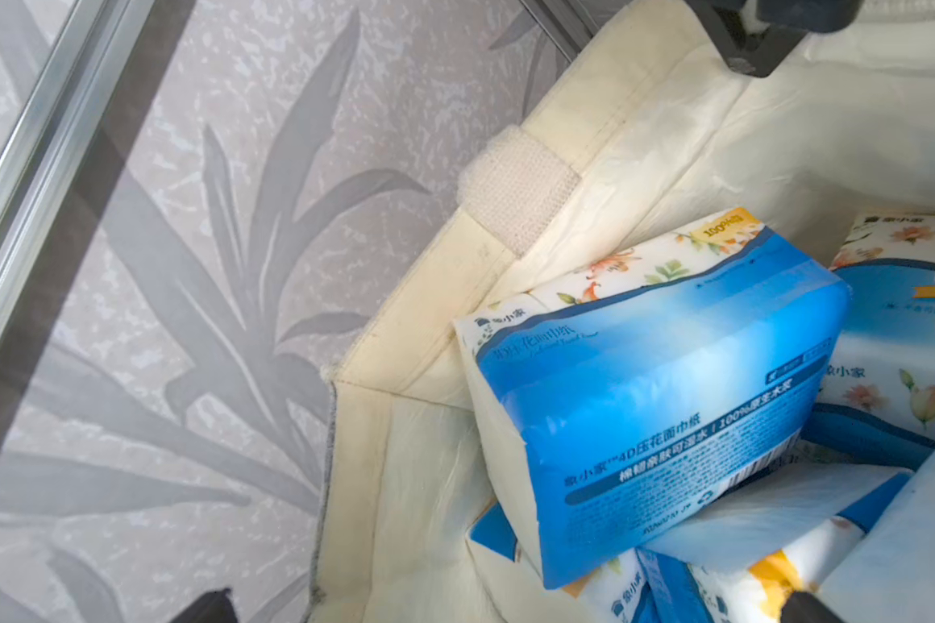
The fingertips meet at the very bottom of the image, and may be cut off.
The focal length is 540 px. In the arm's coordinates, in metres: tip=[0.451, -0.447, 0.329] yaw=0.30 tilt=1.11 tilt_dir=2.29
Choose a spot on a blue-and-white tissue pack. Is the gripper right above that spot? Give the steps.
Blue-and-white tissue pack: pixel (642, 374)
Spot straight below the gripper: (727, 620)
Offset right in the image ~ -0.002 m
Offset up in the image ~ 0.065 m
Image right, in the arm's axes = (cos(yaw), sin(yaw)) = (cos(0.30), sin(0.30)) = (0.955, 0.296)
Image up, in the arm's axes = (-sin(yaw), cos(yaw)) = (-0.296, 0.955)
Move = offset right * image right + offset up * image up = -0.002 * (0.955, 0.296) + 0.065 * (-0.296, 0.955) = (-0.021, 0.061) m
New position = tip + move = (0.451, -0.447) + (-0.021, 0.061) = (0.430, -0.386) m
Length of the move = sqrt((-0.021)**2 + 0.061**2) = 0.065 m
Lined up (within 0.02 m)? 0.065 >= 0.02, so no
